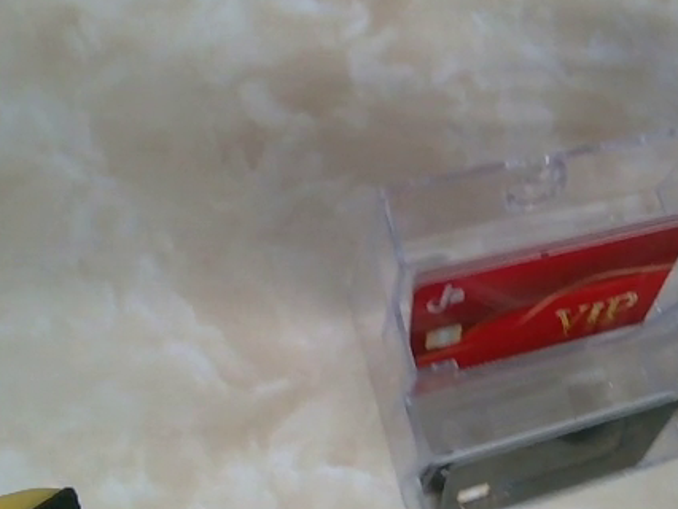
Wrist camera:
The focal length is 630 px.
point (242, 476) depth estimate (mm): 229
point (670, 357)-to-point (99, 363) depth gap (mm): 38
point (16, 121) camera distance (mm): 268
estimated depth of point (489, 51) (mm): 297
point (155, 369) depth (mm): 240
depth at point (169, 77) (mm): 280
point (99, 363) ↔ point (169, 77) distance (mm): 125
